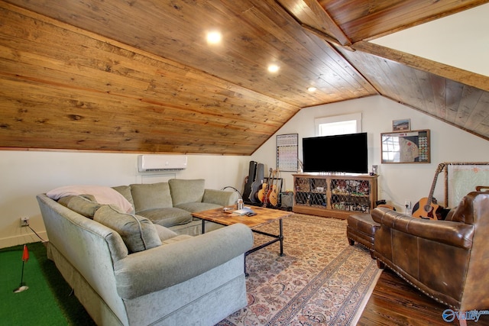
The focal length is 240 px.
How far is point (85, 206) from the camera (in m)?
1.883
